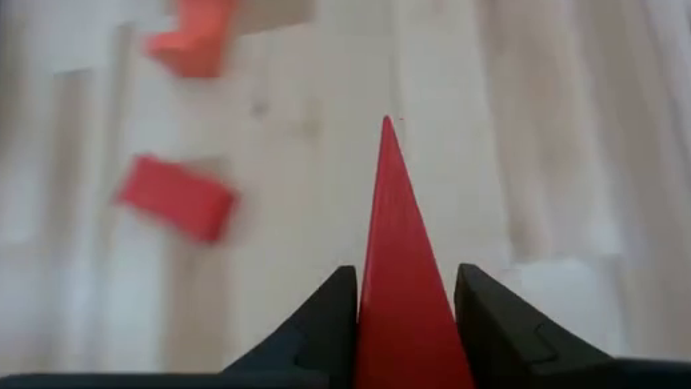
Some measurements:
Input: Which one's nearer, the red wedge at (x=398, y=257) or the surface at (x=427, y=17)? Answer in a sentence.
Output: Looking at the red wedge at (x=398, y=257) and the surface at (x=427, y=17), what sits nearer the lens is the red wedge at (x=398, y=257).
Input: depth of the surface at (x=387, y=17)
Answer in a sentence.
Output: The distance between the lens and the surface at (x=387, y=17) is 23.6 centimetres.
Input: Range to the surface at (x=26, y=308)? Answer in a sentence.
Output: Along the camera's viewing axis, the surface at (x=26, y=308) is 24.6 centimetres out.
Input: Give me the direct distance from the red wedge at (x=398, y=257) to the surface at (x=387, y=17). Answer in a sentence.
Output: distance from the red wedge at (x=398, y=257) to the surface at (x=387, y=17) is roughly 18.5 centimetres
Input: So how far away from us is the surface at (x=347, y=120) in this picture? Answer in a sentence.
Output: The distance between the camera and the surface at (x=347, y=120) comes out to 22.5 centimetres.
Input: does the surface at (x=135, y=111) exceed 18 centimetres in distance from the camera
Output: Yes.
